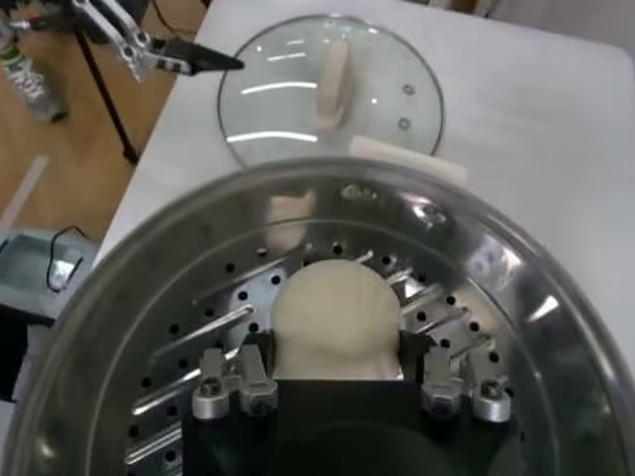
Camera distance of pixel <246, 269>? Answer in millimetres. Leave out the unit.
296
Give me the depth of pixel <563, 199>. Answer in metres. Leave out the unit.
0.494
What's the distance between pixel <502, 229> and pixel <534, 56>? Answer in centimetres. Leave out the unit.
46.4
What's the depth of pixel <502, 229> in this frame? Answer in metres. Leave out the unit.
0.232
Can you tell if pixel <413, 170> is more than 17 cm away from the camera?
Yes
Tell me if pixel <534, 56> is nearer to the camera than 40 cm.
No
